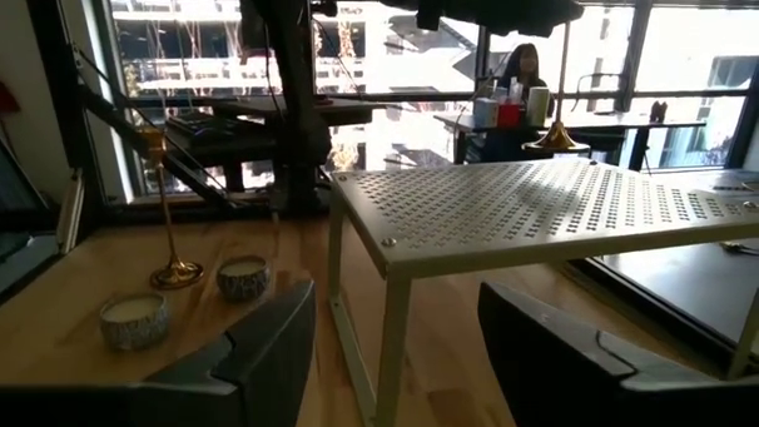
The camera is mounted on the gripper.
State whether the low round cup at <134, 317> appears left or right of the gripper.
left

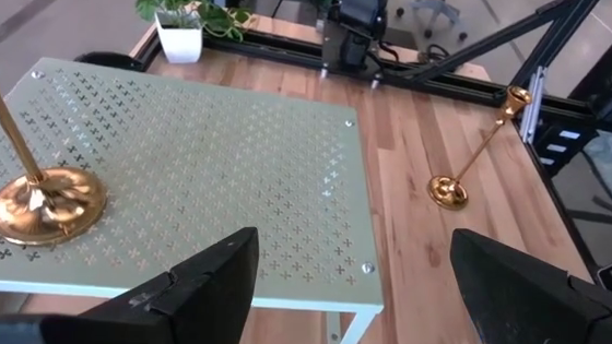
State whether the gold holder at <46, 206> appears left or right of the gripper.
left

